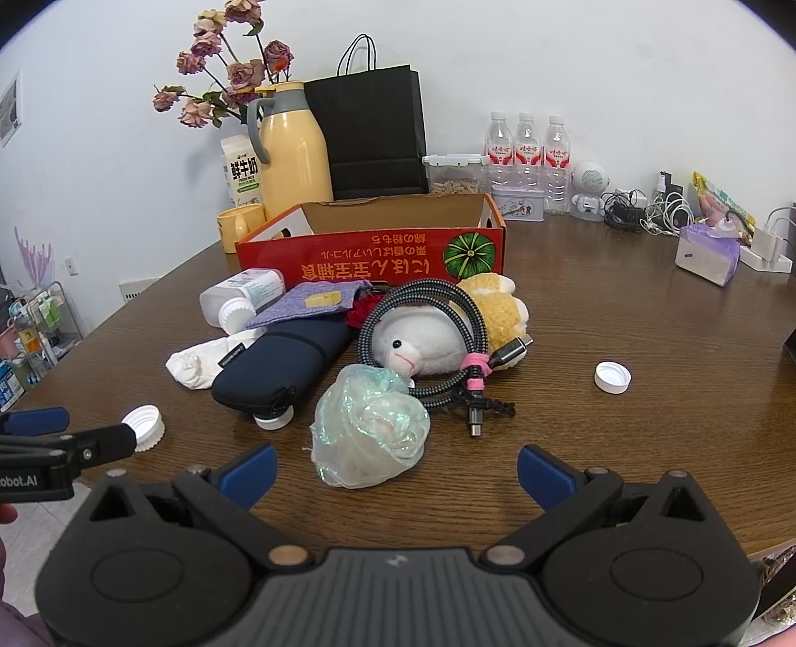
The iridescent wrap @ x=368, y=430 measures 0.062 m across.
The plush sheep @ x=438, y=338 and the small white cap @ x=613, y=377 sit about 0.143 m from each other.
When the plush sheep @ x=438, y=338 and the tissue pack @ x=706, y=254 are compared by distance to the camera, the closer is the plush sheep.
From where the picture was taken, the iridescent wrap @ x=368, y=430 is about 0.181 m away.
